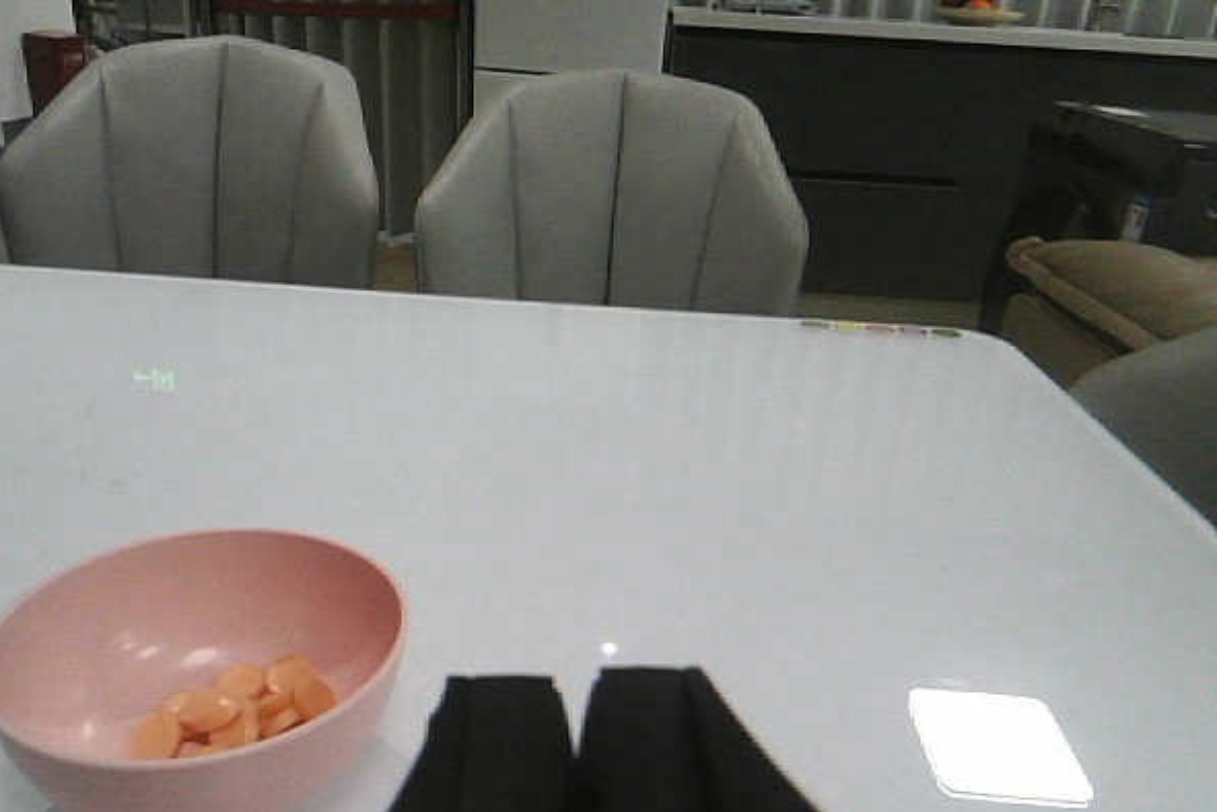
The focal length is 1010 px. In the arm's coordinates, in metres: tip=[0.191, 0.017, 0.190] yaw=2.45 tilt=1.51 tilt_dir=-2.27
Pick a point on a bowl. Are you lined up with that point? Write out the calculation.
Bowl: pixel (143, 623)
Going straight down, the gripper lands at: (578, 749)
Gap right in the picture: about -0.151 m
Gap up in the picture: about 0.220 m
Picture right, in the arm's axes = (cos(yaw), sin(yaw)) = (cos(2.45), sin(2.45)) = (-0.770, 0.638)
Picture up, in the arm's axes = (-sin(yaw), cos(yaw)) = (-0.638, -0.770)
Move = gap right * picture right + gap up * picture up = -0.151 * (-0.770, 0.638) + 0.220 * (-0.638, -0.770) = (-0.024, -0.266) m
Goal = tip + move = (0.191, 0.017) + (-0.024, -0.266) = (0.167, -0.249) m
Distance to move = sqrt((-0.024)^2 + (-0.266)^2) = 0.267 m
Lined up (within 0.02 m)? 0.267 >= 0.02, so no
